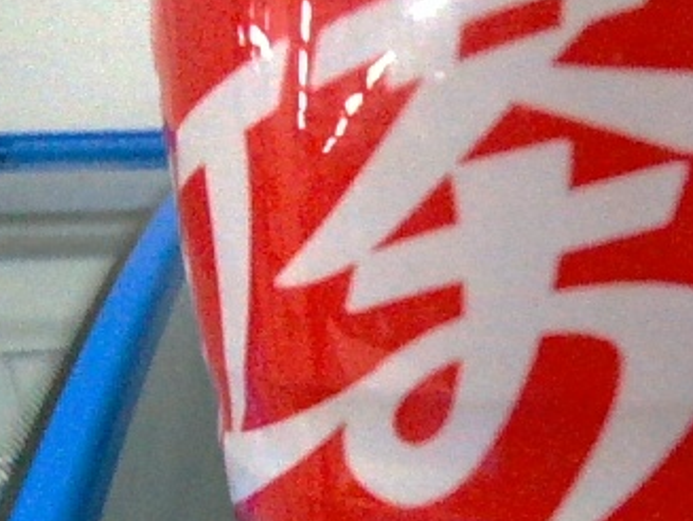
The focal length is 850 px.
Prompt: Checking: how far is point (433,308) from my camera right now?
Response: approximately 2.4 inches

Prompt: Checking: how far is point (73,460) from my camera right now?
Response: approximately 12.4 inches

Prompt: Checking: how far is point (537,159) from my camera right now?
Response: approximately 2.2 inches

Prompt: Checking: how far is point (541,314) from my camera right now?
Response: approximately 2.3 inches

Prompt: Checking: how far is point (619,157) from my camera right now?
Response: approximately 2.2 inches

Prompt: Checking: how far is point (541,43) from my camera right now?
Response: approximately 2.2 inches

